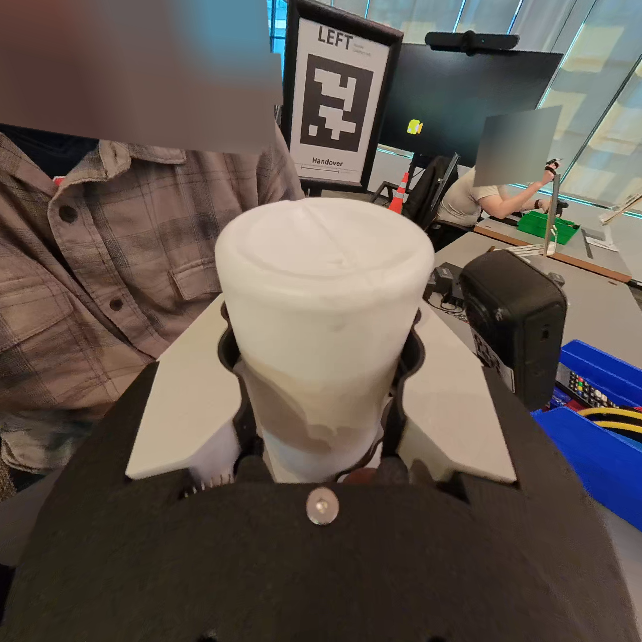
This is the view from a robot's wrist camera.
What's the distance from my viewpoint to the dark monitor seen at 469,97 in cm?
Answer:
286.3 cm
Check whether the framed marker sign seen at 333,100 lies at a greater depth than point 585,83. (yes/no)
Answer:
no
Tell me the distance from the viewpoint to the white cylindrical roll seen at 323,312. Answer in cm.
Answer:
7.3 cm
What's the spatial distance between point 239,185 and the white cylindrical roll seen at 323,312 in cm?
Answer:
28.3 cm
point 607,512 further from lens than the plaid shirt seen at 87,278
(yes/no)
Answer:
yes
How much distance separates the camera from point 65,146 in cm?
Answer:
21.5 cm
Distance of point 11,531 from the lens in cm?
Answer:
22.5 cm
